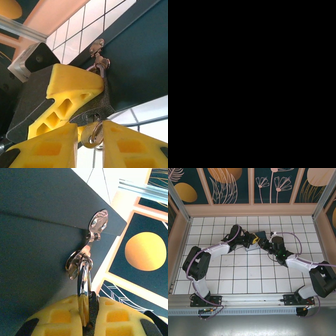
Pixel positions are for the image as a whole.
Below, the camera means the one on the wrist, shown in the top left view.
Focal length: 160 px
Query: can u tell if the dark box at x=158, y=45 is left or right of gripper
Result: right
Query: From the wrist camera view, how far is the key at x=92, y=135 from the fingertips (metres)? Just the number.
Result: 0.005
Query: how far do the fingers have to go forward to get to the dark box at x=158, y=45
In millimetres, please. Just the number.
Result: 37
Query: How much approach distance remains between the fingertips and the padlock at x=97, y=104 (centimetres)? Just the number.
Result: 1.4
